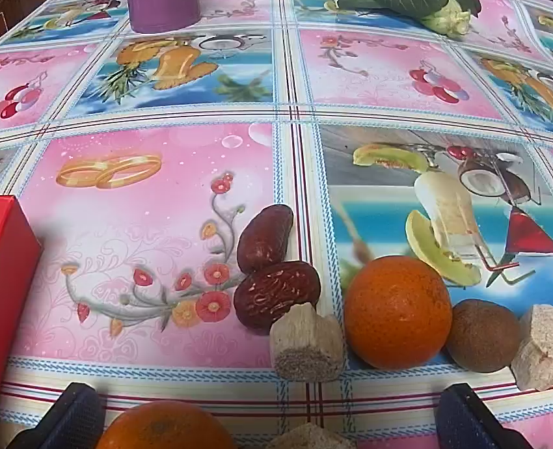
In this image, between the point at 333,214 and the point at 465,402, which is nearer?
the point at 465,402

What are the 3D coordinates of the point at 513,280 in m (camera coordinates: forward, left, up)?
(0.141, -0.096, -0.020)

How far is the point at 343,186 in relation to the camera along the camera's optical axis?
0.563ft

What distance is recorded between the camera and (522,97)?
254 mm

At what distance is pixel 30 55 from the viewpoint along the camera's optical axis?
0.286 m

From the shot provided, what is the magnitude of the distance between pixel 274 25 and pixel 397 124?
168 millimetres

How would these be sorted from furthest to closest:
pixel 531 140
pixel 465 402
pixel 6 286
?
pixel 531 140 → pixel 6 286 → pixel 465 402

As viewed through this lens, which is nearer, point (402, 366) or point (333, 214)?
point (402, 366)

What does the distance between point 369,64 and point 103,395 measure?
0.254m

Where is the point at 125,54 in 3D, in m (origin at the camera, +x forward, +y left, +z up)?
(0.274, 0.114, 0.133)

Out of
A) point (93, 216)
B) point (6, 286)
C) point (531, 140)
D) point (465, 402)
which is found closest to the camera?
point (465, 402)

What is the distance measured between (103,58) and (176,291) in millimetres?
227

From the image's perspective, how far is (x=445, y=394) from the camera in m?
0.100

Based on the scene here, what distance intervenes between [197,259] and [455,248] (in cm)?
10.1

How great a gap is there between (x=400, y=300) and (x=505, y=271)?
7.3 centimetres

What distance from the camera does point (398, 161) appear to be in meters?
0.186

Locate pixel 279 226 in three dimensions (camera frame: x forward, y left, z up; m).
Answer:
(0.140, -0.001, -0.001)

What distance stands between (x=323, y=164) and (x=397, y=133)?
0.169ft

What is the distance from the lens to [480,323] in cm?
10.6

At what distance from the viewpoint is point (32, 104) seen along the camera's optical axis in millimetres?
231

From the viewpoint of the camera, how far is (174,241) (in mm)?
150

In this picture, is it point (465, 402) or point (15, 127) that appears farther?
point (15, 127)

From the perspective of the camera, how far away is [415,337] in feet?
0.332
